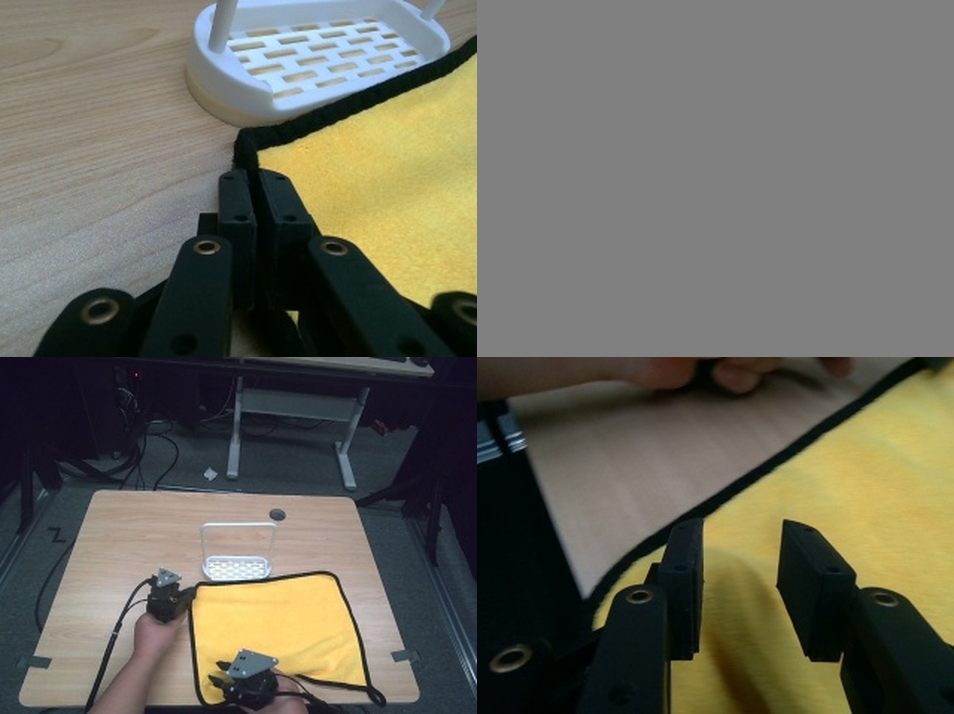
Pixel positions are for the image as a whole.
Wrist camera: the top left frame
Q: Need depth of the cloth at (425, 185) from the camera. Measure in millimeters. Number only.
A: 148
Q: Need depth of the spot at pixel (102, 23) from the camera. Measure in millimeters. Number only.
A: 170
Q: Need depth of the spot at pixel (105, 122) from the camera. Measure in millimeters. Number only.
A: 135
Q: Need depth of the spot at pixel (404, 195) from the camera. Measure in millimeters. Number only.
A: 136
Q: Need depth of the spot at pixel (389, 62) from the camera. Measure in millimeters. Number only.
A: 198
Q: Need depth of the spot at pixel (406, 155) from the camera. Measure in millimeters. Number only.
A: 161
